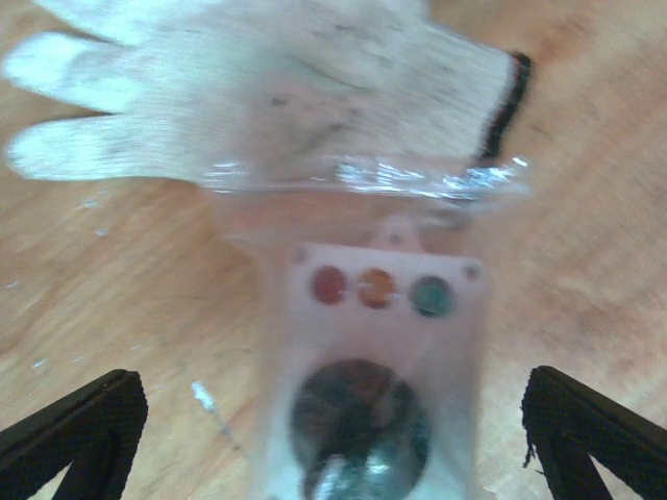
<question>Compute the depth of the white glove @ (293, 94) in camera coordinates. Give it in centimeters. Use a full sentence.</question>
<answer>The white glove @ (293, 94) appears at a camera distance of 15.4 centimeters.</answer>
<question>Can you tell how much farther the camera is from the point at (205, 208) than from the point at (429, 328)? Give it in centimeters. Use a full sentence.</question>
<answer>The depth of the point at (205, 208) minus the depth of the point at (429, 328) comes out to 5.8 centimeters.</answer>
<question>Compute the depth of the point at (612, 373) in camera coordinates. Give it in centimeters. Tell me briefly.</question>
<answer>The point at (612, 373) is at a depth of 14.0 centimeters.</answer>
<question>distance camera the point at (537, 251)
Give it in centimeters. Use a full sentence.</question>
<answer>The camera is separated from the point at (537, 251) by 14.6 centimeters.</answer>
